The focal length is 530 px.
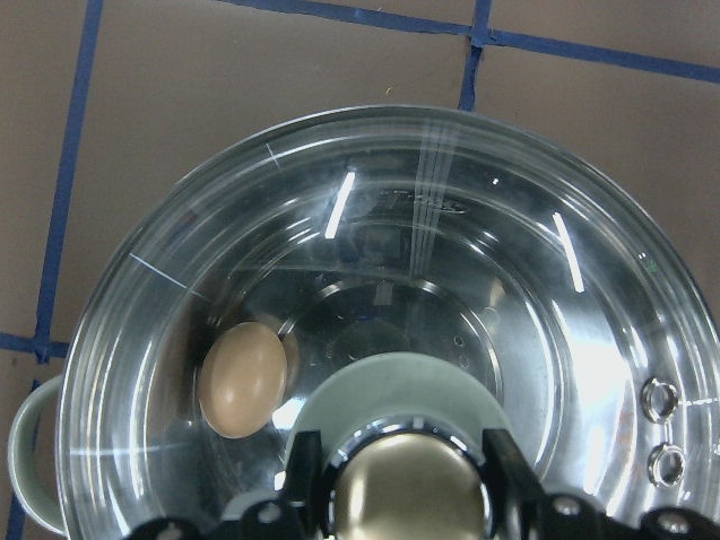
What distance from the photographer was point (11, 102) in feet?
1.089

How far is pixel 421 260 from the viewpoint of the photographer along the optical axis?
0.925ft

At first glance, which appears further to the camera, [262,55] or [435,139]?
[262,55]

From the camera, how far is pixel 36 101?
33.2 cm

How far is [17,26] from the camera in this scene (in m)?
0.332

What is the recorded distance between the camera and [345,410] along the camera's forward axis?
16.0 cm

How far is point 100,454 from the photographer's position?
0.204m

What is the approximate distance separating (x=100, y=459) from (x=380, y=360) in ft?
0.397

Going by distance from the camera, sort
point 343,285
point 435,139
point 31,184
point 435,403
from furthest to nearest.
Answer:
point 31,184 → point 343,285 → point 435,139 → point 435,403

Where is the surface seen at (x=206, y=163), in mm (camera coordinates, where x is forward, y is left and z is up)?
(200, 58, 41)

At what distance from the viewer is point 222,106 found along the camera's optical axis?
1.095 feet

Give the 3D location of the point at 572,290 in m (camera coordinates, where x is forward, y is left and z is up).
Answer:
(0.233, -0.094, -0.009)

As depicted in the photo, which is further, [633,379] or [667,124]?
[667,124]

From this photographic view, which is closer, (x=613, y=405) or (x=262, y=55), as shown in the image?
(x=613, y=405)

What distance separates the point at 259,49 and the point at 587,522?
0.318m

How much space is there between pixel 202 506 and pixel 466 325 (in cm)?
16.2

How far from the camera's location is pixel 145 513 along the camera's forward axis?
21.4cm

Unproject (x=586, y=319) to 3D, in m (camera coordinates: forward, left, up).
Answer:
(0.235, -0.101, -0.022)

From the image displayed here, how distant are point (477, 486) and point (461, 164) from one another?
0.124 meters

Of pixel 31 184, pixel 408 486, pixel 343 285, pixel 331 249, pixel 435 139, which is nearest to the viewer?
pixel 408 486

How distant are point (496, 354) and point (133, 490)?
0.616ft

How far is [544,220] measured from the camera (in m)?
0.216

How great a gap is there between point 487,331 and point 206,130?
212 millimetres
